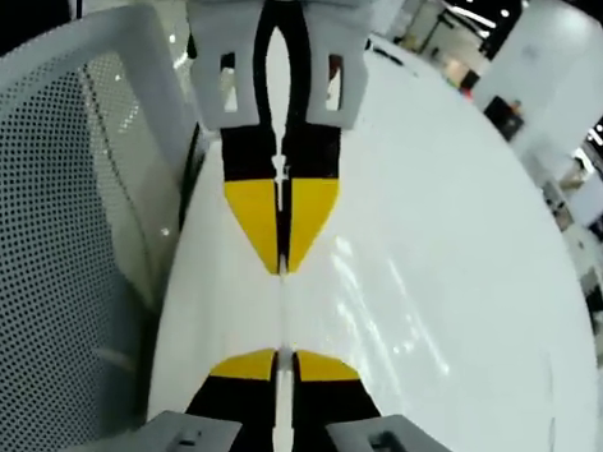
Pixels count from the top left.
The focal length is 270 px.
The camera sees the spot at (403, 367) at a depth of 20.1 centimeters.
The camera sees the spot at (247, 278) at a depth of 19.9 centimeters.
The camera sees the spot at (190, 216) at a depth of 21.1 centimeters.
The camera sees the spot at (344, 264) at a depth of 24.0 centimeters.
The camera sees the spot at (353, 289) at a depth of 22.9 centimeters.
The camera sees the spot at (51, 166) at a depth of 10.1 centimeters.
